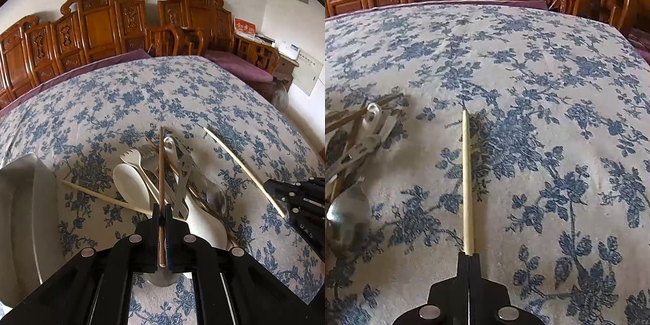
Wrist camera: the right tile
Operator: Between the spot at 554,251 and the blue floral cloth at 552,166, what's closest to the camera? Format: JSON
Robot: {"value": "spot at 554,251"}
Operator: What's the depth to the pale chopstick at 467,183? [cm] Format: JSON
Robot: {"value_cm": 16.7}
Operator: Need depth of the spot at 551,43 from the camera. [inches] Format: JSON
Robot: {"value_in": 14.0}
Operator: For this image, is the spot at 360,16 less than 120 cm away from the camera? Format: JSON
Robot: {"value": true}
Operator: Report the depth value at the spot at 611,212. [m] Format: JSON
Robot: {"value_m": 0.161}
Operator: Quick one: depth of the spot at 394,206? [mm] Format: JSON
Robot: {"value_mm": 158}
